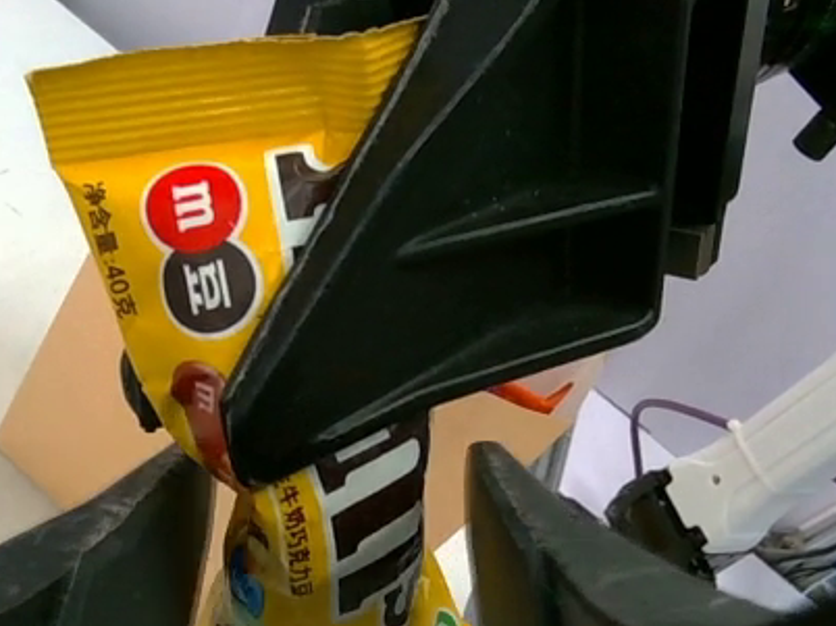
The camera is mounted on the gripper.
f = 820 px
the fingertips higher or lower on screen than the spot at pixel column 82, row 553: higher
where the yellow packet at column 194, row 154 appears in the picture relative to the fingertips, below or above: above
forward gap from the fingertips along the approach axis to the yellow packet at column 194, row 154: 0.3 inches
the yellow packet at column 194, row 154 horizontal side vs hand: left
